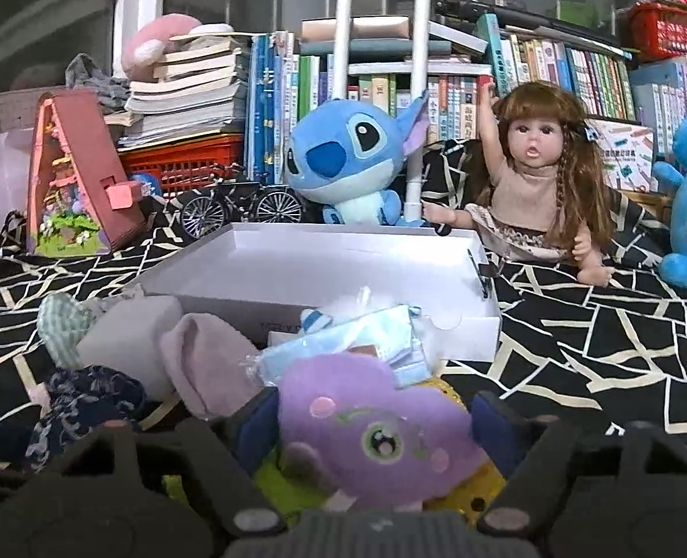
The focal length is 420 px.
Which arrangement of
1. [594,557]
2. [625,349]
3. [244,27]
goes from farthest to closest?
[244,27] > [625,349] > [594,557]

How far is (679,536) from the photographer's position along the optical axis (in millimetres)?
38

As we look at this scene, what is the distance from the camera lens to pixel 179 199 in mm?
590

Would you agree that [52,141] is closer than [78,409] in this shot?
No

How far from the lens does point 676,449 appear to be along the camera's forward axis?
0.197 ft

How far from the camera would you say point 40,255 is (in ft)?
1.77

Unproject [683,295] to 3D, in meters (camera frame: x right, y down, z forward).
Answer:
(0.370, 0.015, 0.363)

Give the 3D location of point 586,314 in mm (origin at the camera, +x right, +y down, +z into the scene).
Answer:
(214, 31, 335)

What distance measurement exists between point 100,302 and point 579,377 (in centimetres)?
33.7

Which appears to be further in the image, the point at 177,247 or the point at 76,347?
the point at 177,247

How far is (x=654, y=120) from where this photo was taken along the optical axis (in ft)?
1.54

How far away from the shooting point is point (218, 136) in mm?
564

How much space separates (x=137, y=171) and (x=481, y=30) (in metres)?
0.57

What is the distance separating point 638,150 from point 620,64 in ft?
0.48

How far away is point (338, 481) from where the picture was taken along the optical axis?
0.12 metres

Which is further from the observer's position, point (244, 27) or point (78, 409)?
point (244, 27)

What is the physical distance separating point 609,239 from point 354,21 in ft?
1.49

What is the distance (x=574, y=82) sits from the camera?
52.5 cm

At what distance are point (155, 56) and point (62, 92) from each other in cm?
16.4

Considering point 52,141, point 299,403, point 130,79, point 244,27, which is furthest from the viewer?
point 244,27

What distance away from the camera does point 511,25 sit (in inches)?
20.48

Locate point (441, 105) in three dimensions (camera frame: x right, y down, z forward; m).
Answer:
(0.133, -0.245, 0.558)

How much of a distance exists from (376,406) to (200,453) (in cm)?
6.8
